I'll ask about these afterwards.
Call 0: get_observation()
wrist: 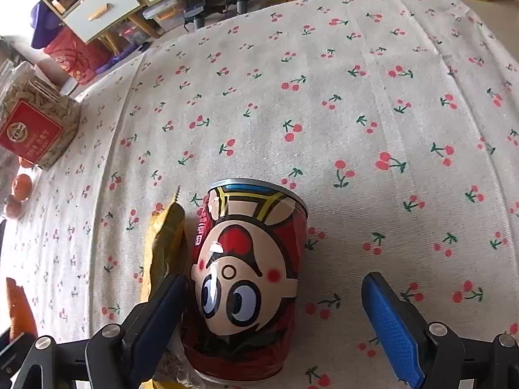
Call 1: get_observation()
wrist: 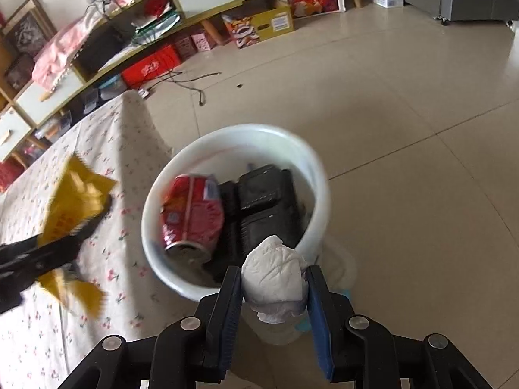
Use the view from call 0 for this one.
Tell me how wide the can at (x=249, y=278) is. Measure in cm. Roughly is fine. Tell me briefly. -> 5 cm, roughly.
